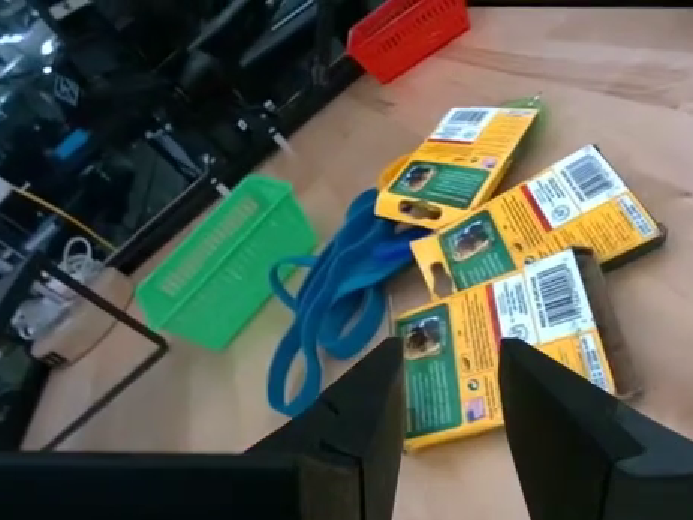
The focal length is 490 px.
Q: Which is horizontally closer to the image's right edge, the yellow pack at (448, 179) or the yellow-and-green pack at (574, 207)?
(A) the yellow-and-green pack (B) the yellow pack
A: A
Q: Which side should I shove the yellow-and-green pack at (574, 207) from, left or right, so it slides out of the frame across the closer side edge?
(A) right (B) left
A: B
